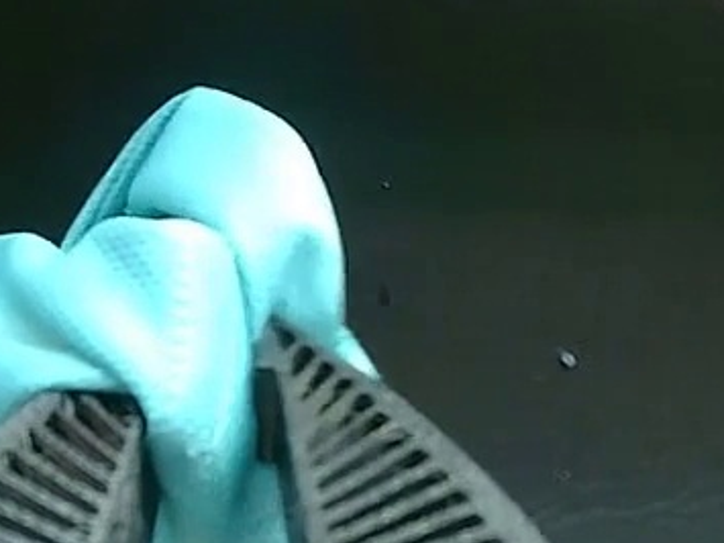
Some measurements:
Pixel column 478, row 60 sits 51.0 cm from the camera.
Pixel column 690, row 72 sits 56.7 cm from the camera.
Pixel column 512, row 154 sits 49.4 cm from the camera.
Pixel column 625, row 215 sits 50.6 cm from the camera.
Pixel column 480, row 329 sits 44.6 cm from the camera.
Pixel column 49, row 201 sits 38.7 cm from the camera.
